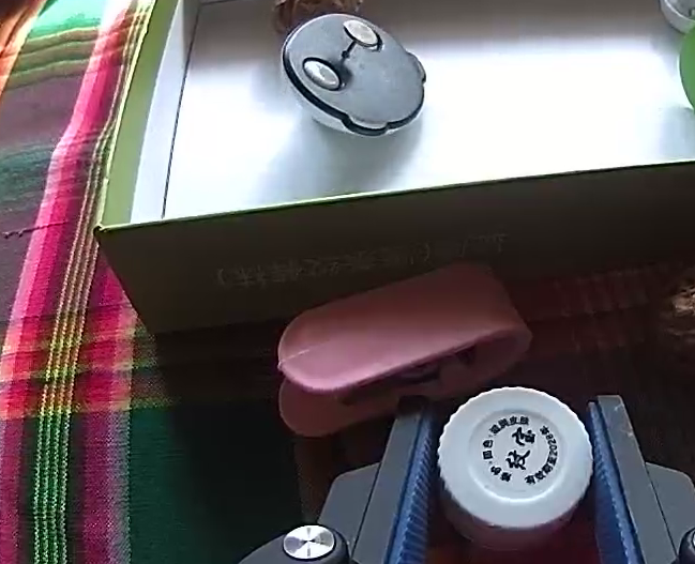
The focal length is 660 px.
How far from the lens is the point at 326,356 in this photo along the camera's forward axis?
0.380 ft

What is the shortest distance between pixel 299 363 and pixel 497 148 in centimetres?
9.2

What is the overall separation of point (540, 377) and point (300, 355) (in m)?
0.05

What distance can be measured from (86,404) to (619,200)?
0.12 meters

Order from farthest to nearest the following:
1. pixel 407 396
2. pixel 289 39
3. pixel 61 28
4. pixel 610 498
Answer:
pixel 61 28
pixel 289 39
pixel 407 396
pixel 610 498

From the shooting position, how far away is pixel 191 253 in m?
0.13

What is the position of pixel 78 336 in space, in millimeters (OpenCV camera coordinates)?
(-66, 13, 151)

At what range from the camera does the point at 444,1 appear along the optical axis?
0.721 feet

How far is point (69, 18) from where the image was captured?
0.24 m

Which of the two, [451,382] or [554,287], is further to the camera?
[554,287]

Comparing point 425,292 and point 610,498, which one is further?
point 425,292

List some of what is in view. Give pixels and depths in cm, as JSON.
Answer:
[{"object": "pink case", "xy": [392, 347], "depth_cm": 11.6}, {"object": "green box", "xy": [510, 229], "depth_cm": 13.0}, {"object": "black round gadget", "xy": [354, 76], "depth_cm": 17.0}, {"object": "small white-capped bottle", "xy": [515, 454], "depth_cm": 10.6}]

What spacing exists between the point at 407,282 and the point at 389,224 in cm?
1.2

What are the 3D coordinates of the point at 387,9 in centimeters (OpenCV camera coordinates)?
(1.1, -9.6, 21.9)

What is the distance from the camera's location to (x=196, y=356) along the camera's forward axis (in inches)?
5.72

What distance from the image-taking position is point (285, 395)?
117 millimetres

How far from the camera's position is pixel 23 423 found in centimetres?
13.9

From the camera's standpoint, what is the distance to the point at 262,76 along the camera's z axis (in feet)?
0.66
